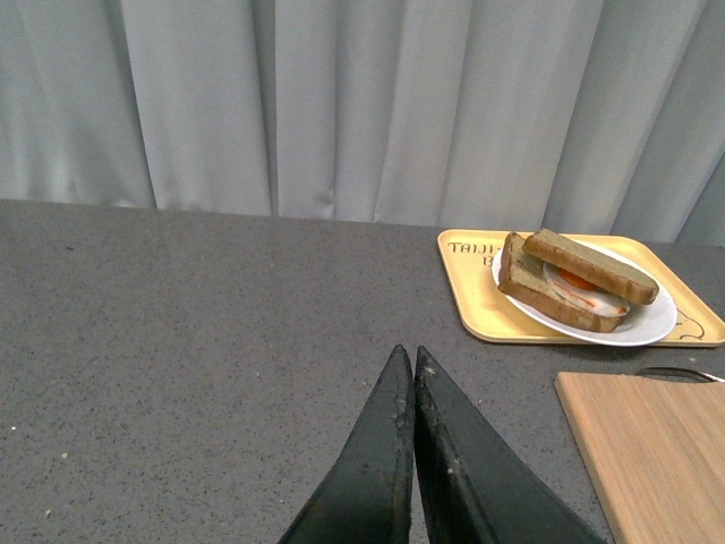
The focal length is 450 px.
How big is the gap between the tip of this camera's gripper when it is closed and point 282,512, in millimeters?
269

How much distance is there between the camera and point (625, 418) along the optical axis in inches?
15.42

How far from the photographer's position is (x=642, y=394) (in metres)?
0.417

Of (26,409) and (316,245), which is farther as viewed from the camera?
(316,245)

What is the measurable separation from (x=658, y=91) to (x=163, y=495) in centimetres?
69.4

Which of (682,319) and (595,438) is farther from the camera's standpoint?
(682,319)

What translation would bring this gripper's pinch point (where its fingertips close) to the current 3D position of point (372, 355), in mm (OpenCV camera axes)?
(0, 59, 354)

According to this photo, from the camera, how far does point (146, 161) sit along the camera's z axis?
2.139ft

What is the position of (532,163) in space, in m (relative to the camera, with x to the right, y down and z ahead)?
(0.237, -0.159, 0.624)

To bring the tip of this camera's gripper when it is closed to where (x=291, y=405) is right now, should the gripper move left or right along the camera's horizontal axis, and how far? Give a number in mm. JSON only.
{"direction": "left", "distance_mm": 72}

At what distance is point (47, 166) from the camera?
65.4cm

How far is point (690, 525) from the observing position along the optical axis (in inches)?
12.54

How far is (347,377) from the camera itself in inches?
16.88

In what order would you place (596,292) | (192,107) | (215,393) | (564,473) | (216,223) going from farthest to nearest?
(216,223)
(192,107)
(596,292)
(215,393)
(564,473)

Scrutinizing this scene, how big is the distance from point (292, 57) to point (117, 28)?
222 millimetres

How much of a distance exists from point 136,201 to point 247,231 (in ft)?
0.632

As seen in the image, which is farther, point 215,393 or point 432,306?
point 432,306

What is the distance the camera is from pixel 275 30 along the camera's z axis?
0.524 meters

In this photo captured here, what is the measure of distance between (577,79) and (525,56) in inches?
2.95

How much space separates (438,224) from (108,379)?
1.562 ft

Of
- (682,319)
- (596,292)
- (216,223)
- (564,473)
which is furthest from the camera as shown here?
(216,223)

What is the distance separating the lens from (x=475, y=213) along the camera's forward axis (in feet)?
2.207

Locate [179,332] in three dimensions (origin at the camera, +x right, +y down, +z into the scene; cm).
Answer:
(-18.8, 5.6, 46.6)

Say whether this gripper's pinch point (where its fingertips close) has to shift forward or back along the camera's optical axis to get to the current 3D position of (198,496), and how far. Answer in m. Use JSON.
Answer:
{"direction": "forward", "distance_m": 0.221}

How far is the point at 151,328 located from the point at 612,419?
45.0 cm

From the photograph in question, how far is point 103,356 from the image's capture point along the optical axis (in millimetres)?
432

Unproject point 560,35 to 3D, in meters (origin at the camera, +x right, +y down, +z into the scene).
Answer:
(0.234, -0.287, 0.530)
